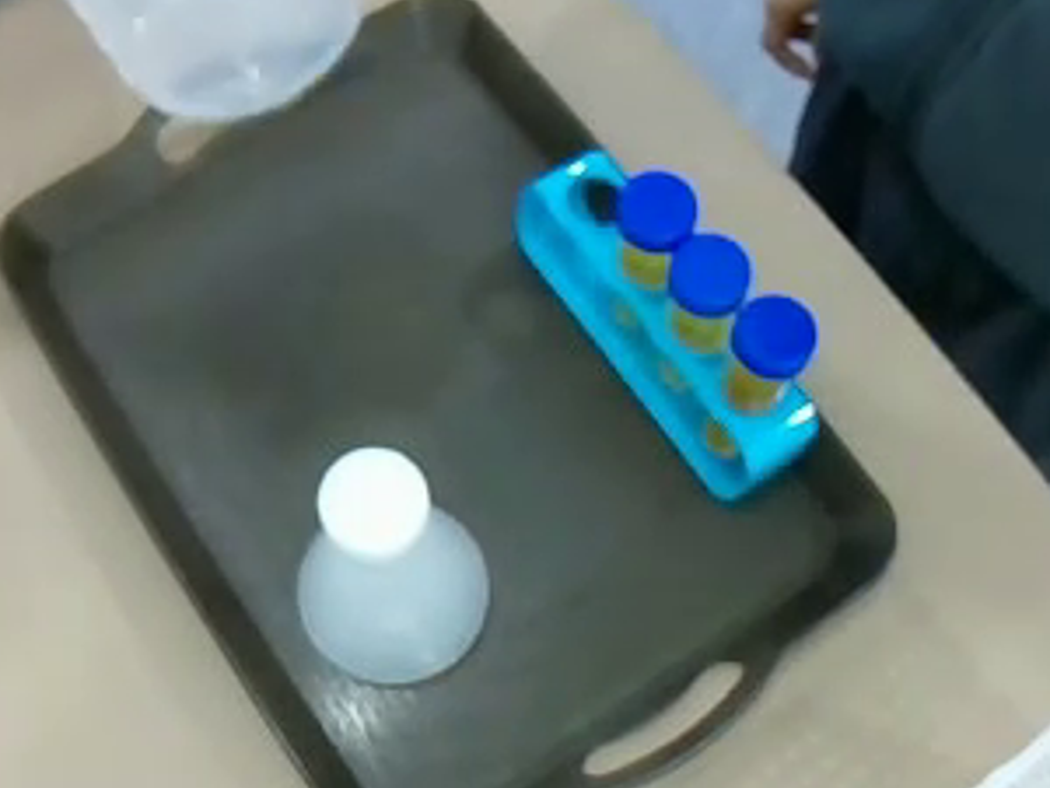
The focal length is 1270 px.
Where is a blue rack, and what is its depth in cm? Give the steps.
Pixel: (565, 239)
Edges: (545, 176), (781, 471)
Apparent span = sqrt((781 - 545)^2 + (471 - 176)^2) = 378 px
Actual span ≈ 17.4 cm
Distance = focal length * actual span / apparent span = 1270 * 17.4 / 378 = 58.5 cm
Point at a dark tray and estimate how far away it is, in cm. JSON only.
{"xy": [271, 306], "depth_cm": 61.0}
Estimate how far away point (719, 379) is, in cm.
54.6
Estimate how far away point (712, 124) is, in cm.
66.5
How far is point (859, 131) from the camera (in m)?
0.774
